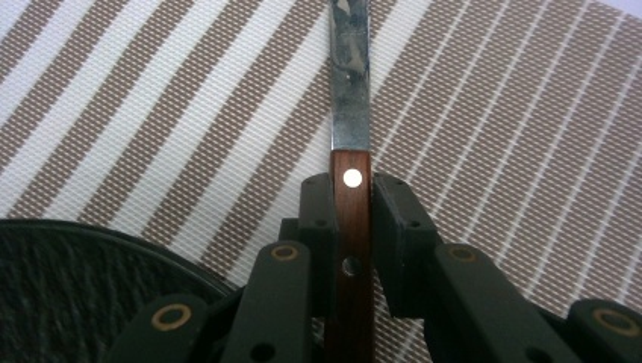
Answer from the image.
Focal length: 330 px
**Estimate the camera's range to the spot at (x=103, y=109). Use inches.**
4.8 inches

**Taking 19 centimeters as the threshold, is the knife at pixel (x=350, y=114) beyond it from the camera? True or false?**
false

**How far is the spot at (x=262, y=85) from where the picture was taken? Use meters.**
0.122 meters

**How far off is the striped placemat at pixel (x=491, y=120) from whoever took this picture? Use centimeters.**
11.7 centimeters

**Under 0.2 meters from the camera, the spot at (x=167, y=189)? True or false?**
true

